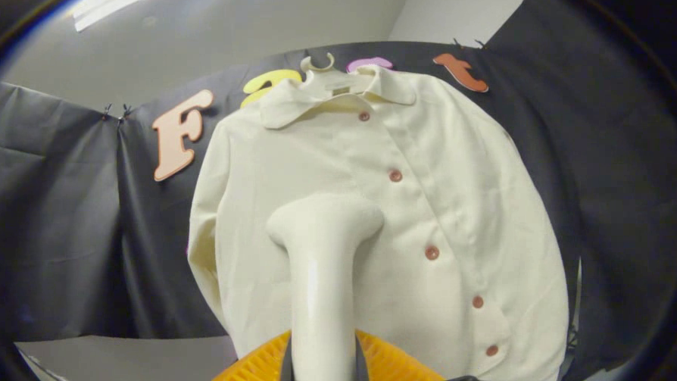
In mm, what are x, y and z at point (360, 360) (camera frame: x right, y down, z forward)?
(11, 89, 88)

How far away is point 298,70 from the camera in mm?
795

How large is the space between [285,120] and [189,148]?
0.53 m

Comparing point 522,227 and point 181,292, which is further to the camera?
point 181,292

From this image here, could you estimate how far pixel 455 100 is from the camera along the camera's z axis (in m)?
0.35

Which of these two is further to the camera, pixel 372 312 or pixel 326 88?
pixel 326 88

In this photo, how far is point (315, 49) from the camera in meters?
0.86

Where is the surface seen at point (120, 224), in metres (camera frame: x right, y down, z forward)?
(-0.650, 0.083, 0.525)

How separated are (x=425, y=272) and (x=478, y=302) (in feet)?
0.24

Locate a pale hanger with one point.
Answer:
[320, 66]

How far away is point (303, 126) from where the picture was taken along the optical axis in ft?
0.99

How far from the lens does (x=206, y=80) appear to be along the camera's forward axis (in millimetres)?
803

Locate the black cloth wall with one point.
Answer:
(63, 232)

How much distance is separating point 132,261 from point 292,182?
0.63 m

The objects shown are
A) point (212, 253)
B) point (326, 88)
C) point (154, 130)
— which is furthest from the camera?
point (154, 130)

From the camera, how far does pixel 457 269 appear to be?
8.51 inches

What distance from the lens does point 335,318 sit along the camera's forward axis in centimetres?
11.0

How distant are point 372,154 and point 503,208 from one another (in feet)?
0.58

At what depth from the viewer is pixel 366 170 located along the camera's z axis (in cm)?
27.2
